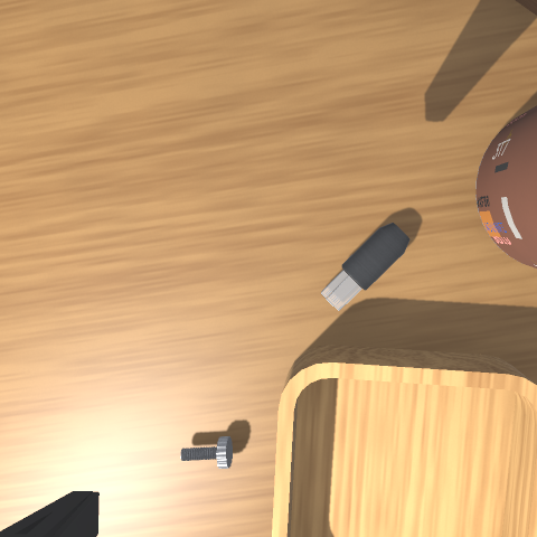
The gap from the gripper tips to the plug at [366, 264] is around twelve centimetres.
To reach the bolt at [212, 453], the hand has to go left.
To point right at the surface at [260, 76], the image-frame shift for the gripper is up.
